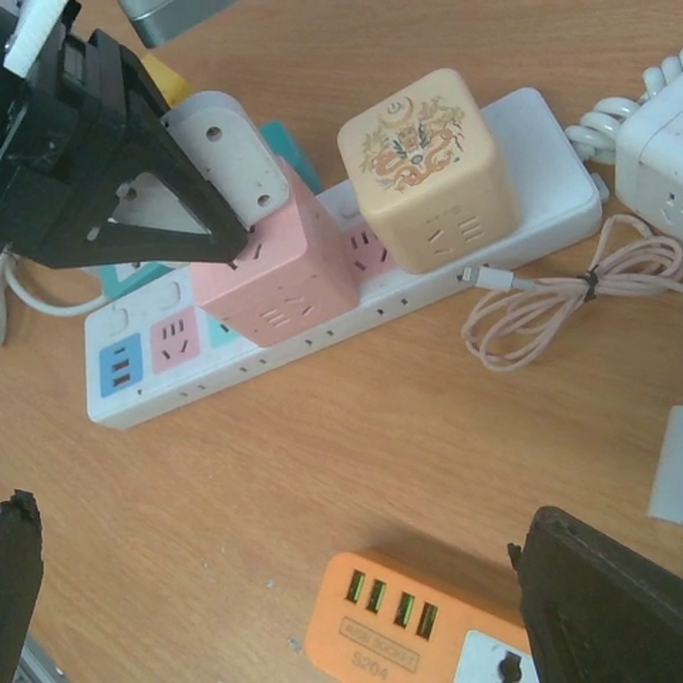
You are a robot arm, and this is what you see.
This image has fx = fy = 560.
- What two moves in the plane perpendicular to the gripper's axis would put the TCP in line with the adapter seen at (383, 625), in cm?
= right 4.1, down 12.6
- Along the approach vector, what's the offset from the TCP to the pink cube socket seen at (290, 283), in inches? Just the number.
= 6.3
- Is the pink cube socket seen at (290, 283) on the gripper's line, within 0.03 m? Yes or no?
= yes
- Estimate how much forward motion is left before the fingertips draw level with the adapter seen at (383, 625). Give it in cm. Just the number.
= 7.8
